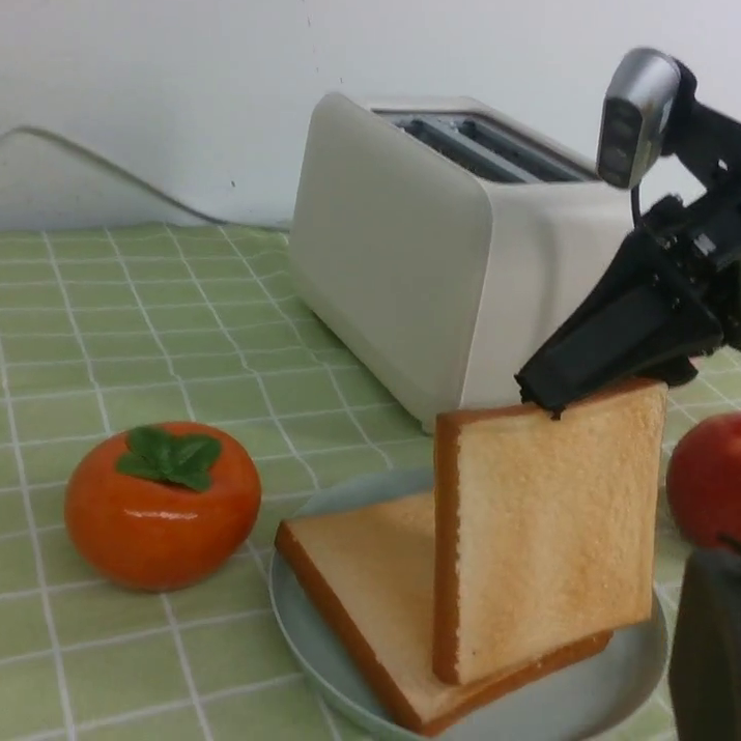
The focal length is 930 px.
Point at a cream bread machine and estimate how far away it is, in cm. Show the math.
Location: (400, 275)
Edge pixels: (350, 349), (508, 117)
Span in pixels = sqrt((508 - 350)^2 + (349 - 117)^2) = 281 px
True span: about 18.4 cm
Depth = focal length * true span / span in pixels = 930 * 18.4 / 281 = 60.9 cm
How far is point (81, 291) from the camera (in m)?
0.675
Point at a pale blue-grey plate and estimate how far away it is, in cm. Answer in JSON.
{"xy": [597, 688], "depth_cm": 42.1}
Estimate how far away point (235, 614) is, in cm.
42.4
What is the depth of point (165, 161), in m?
0.785
